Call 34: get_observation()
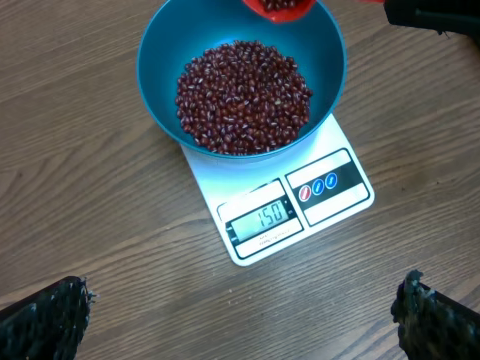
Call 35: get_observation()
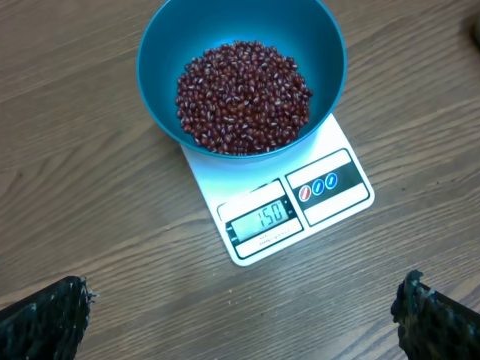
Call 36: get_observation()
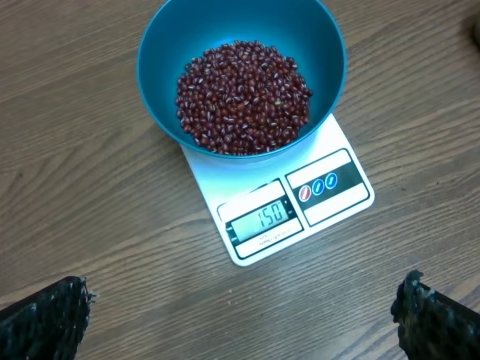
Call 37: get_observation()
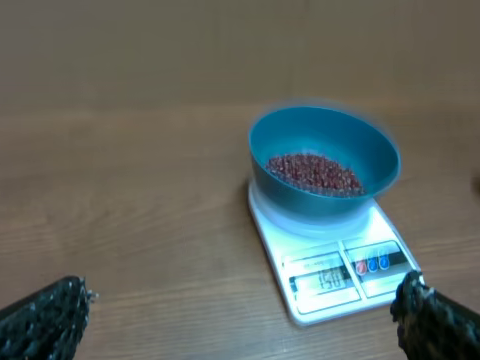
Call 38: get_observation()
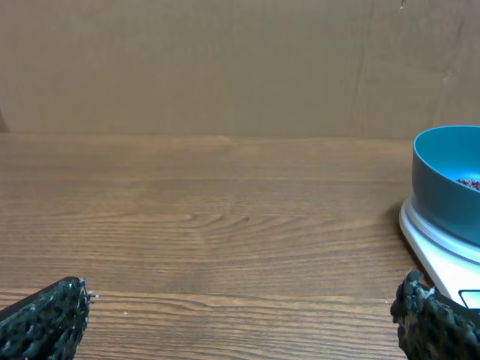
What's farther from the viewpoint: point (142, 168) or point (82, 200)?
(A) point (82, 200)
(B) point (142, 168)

(B)

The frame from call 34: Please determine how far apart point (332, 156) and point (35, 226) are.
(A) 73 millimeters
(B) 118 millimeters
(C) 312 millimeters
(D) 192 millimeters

(C)

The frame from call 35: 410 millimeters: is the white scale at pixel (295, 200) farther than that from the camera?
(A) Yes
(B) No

(B)

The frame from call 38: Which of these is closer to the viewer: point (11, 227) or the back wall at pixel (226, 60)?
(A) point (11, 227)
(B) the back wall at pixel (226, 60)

(A)

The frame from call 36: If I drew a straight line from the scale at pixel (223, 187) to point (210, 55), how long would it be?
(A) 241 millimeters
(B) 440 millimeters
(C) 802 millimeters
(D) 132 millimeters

(D)

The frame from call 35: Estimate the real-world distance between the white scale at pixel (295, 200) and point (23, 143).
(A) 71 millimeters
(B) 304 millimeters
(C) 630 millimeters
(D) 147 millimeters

(B)

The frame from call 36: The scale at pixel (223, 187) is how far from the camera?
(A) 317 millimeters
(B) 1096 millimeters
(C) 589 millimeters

(A)

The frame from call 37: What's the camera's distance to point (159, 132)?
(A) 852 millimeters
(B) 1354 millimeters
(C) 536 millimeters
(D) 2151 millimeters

(C)

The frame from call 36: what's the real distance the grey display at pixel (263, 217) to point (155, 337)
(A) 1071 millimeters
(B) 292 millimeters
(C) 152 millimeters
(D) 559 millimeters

(C)

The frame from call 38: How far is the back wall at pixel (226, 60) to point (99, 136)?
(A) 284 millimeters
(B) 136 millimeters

(A)

